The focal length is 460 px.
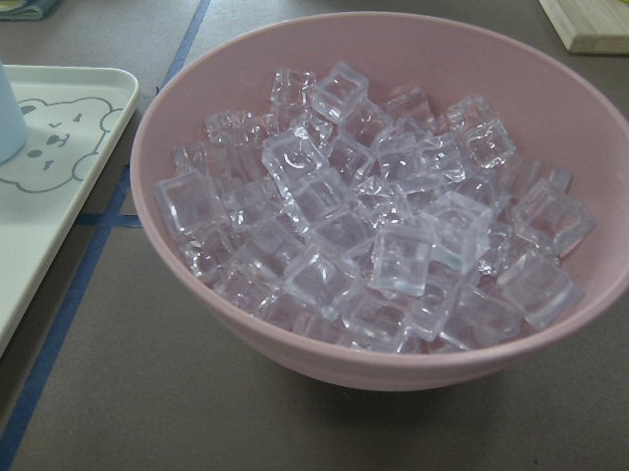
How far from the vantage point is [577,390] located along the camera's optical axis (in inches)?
8.43

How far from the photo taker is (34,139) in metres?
0.33

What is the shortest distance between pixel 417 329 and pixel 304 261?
49mm

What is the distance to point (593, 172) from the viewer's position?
7.87 inches

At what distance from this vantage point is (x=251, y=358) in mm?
225

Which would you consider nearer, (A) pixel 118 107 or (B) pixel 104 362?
(B) pixel 104 362

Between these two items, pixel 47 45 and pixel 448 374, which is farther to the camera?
pixel 47 45

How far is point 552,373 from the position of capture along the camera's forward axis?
21.9 centimetres

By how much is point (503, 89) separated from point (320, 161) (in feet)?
0.34

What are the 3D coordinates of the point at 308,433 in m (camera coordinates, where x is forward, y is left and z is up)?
(0.202, 0.003, -0.087)

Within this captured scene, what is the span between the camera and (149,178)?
181 millimetres

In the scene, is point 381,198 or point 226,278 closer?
point 226,278

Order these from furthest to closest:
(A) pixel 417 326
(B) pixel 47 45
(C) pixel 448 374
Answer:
(B) pixel 47 45 > (A) pixel 417 326 > (C) pixel 448 374

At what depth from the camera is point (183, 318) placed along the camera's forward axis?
0.24m

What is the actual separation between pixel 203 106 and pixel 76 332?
13.1 centimetres

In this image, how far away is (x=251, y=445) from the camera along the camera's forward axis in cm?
19.9

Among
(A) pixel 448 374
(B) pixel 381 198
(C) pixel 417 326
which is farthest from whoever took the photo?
(B) pixel 381 198

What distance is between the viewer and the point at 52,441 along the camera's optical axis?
201 millimetres

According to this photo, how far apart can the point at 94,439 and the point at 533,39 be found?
0.46m

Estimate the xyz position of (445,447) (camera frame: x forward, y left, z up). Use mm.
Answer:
(198, -56, -91)

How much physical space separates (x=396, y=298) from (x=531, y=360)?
97 millimetres

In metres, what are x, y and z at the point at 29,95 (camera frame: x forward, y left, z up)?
(0.365, 0.225, 0.111)
